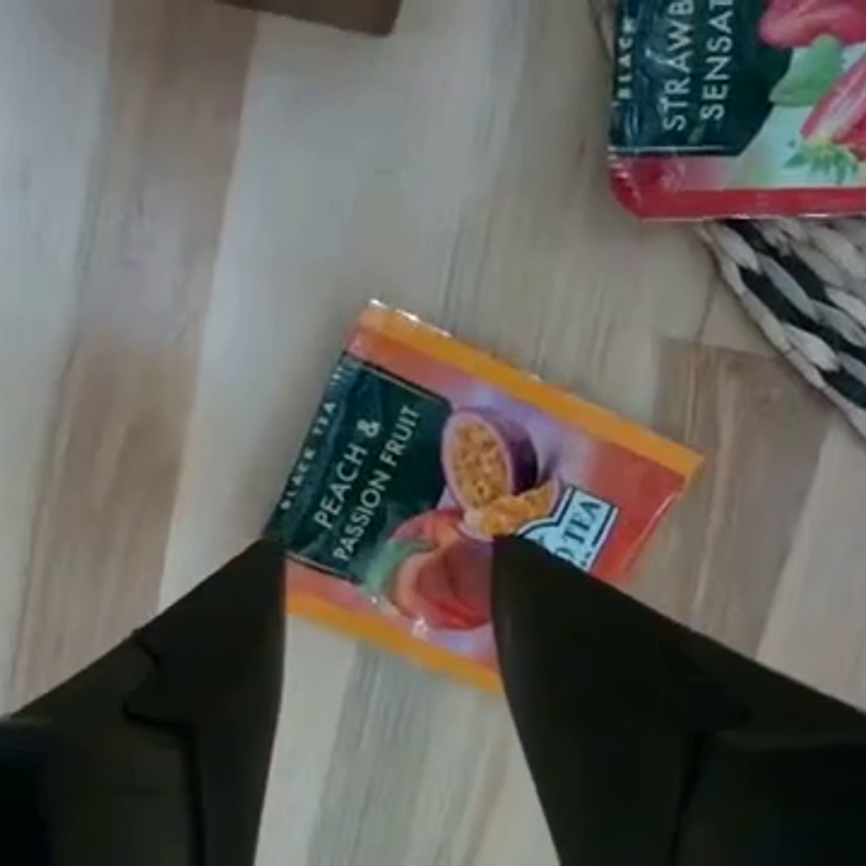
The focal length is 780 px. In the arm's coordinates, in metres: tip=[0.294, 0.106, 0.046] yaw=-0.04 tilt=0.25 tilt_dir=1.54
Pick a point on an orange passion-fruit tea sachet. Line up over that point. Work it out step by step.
Orange passion-fruit tea sachet: pixel (453, 455)
Going straight down, the gripper lands at: (373, 510)
Gap right in the image ~ 0.017 m
Gap up in the image ~ 0.012 m
Image right, in the arm's axes = (cos(yaw), sin(yaw)) = (cos(-0.04), sin(-0.04)) = (0.999, -0.040)
Image up, in the arm's axes = (-sin(yaw), cos(yaw)) = (0.040, 0.999)
Move = gap right * image right + gap up * image up = 0.017 * (0.999, -0.040) + 0.012 * (0.040, 0.999) = (0.017, 0.011) m
Goal = tip + move = (0.294, 0.106) + (0.017, 0.011) = (0.311, 0.117) m
Distance to move = sqrt(0.017**2 + 0.011**2) = 0.02025 m
Lined up before moving (within 0.02 m)? 0.02025 >= 0.02, so no
